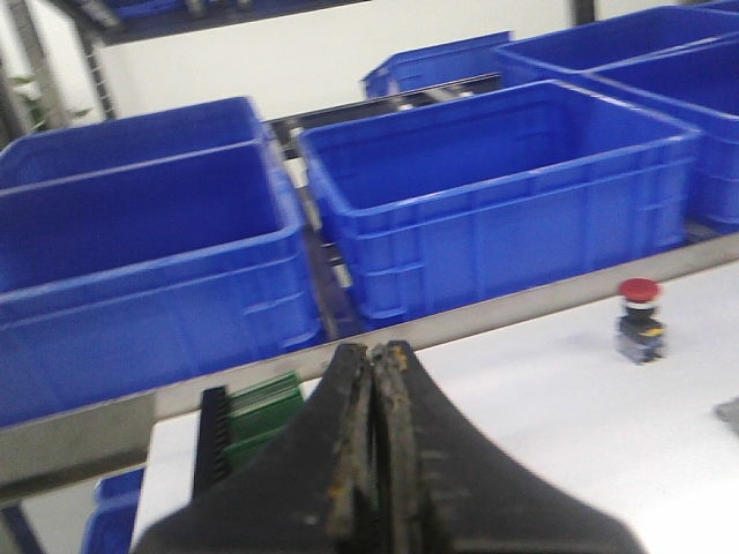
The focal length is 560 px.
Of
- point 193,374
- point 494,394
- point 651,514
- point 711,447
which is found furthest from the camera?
point 193,374

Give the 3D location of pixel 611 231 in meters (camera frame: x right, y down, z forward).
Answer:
(0.284, -0.024, 0.671)

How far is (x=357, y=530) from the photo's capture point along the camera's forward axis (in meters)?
0.067

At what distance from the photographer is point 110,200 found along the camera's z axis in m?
0.796

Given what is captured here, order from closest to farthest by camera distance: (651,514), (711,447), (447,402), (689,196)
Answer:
(447,402) < (651,514) < (711,447) < (689,196)

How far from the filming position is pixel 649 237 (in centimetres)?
69.1

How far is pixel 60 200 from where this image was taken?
78.0 cm

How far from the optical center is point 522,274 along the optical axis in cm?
66.6

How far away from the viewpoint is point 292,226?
0.565 m

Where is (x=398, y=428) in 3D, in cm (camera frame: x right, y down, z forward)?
(0.5, 2.8, 9.0)

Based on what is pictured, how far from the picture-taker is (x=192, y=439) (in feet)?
1.851

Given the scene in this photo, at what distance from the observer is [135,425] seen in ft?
1.980

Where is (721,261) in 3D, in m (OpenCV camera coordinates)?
(0.441, 0.013, 0.718)

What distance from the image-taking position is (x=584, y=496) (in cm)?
42.5

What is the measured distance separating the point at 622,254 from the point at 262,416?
48.0 cm

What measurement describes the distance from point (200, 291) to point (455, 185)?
1.624 ft

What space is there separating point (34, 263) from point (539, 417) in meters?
0.706

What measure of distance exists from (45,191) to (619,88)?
0.818 meters

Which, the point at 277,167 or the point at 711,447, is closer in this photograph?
the point at 711,447

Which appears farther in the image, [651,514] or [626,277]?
[626,277]

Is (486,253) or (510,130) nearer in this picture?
(486,253)

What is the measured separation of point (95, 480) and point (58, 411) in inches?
3.78

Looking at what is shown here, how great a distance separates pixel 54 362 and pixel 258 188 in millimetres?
369
